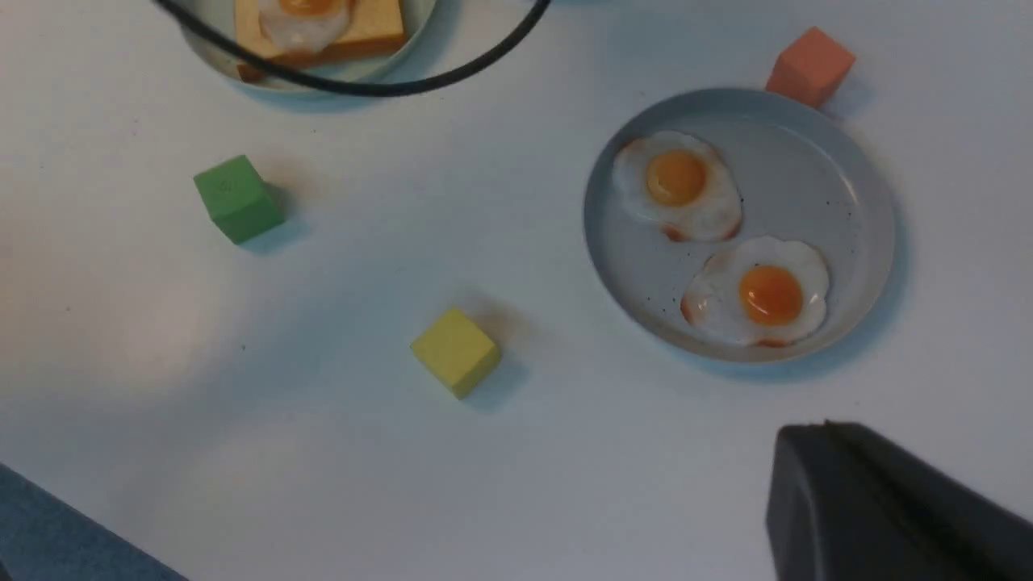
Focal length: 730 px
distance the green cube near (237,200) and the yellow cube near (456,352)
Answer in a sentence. The actual distance between the green cube near (237,200) and the yellow cube near (456,352) is close to 0.160m.
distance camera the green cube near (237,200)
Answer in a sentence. The green cube near (237,200) lies at roughly 0.432m from the camera.
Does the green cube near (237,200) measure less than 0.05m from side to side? Yes.
